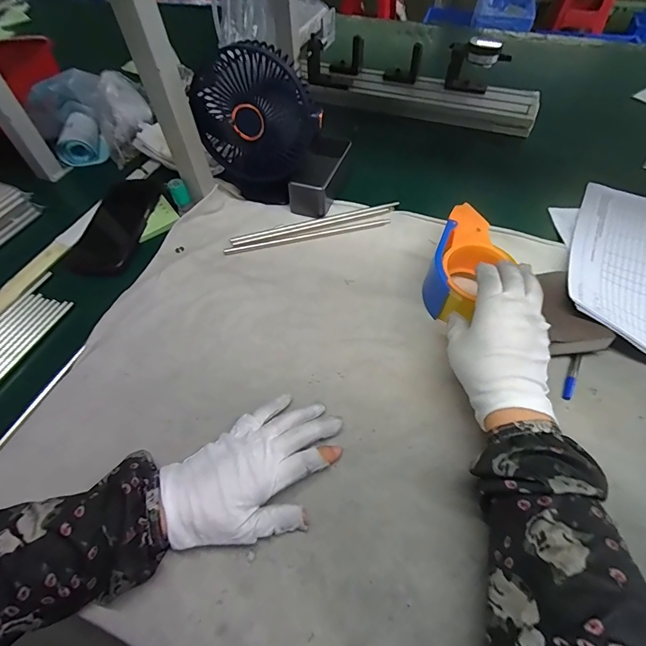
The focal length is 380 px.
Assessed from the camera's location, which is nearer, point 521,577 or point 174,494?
point 521,577

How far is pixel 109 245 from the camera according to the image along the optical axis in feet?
1.660

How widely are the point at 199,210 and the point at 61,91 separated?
385 millimetres

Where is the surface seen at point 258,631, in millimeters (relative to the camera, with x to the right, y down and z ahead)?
(-47, 224, 275)

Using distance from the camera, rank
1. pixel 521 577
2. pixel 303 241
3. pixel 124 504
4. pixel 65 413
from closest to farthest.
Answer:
1. pixel 521 577
2. pixel 124 504
3. pixel 65 413
4. pixel 303 241

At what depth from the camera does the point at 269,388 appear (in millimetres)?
382

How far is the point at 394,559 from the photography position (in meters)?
0.297

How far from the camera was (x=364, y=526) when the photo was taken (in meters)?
0.311

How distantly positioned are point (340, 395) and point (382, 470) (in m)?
0.082

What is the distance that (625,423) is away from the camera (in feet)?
1.165

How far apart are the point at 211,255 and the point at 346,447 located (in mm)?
306

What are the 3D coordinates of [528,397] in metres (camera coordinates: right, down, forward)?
(0.154, 0.056, 0.283)

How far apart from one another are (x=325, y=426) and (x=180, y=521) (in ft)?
0.450

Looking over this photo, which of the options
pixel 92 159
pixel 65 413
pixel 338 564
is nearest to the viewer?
pixel 338 564

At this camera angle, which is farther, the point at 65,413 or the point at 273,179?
the point at 273,179

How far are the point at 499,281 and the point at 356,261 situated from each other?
191 mm

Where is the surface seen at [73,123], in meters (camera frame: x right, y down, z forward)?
(-0.445, -0.356, 0.674)

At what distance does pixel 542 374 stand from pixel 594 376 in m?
0.121

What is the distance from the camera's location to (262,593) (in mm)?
288

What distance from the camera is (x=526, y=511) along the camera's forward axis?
0.240 metres

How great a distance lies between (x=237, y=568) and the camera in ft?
0.978

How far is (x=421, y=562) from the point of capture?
29.4 centimetres

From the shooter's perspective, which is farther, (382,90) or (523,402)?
(382,90)
